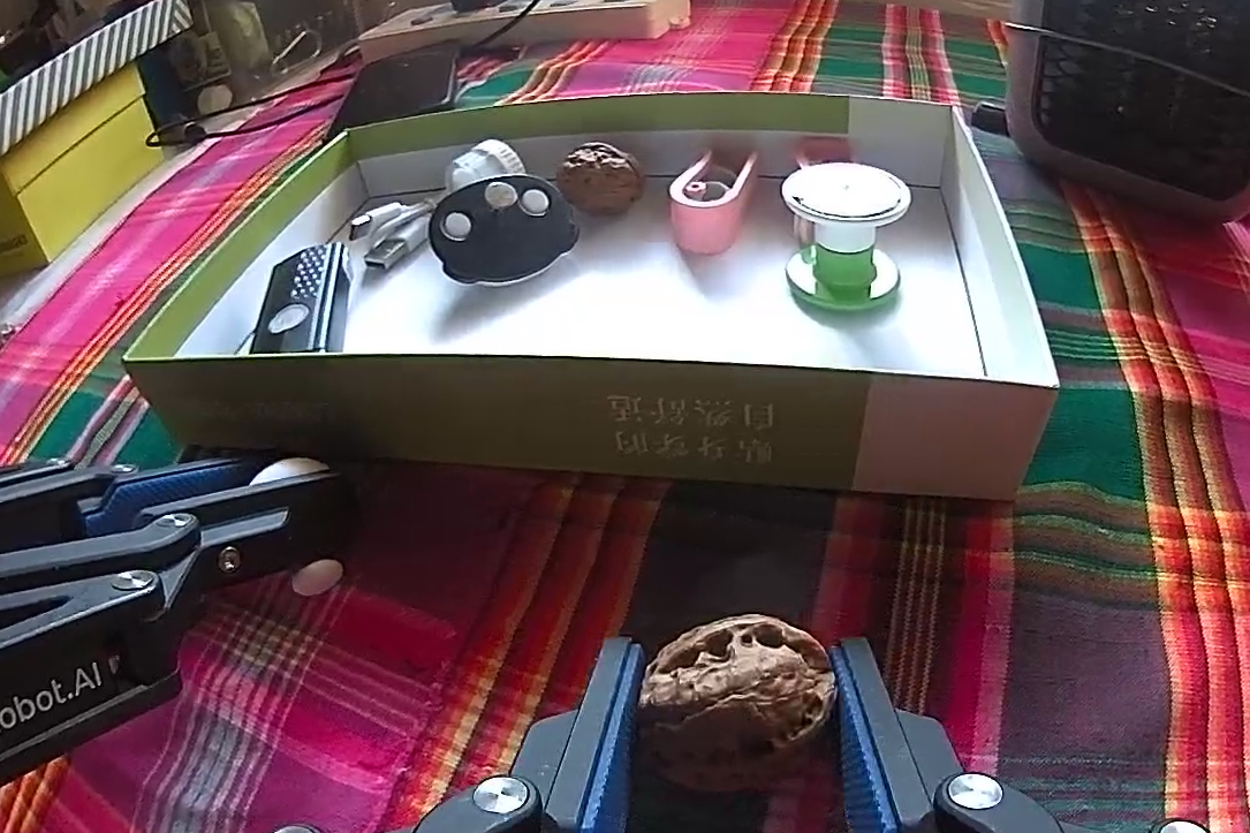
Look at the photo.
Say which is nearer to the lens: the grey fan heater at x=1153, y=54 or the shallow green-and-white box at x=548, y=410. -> The shallow green-and-white box
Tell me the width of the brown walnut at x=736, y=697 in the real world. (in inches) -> 1.2 in
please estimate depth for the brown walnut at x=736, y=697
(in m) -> 0.100 m
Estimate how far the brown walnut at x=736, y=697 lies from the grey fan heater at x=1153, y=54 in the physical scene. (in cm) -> 25.9 cm
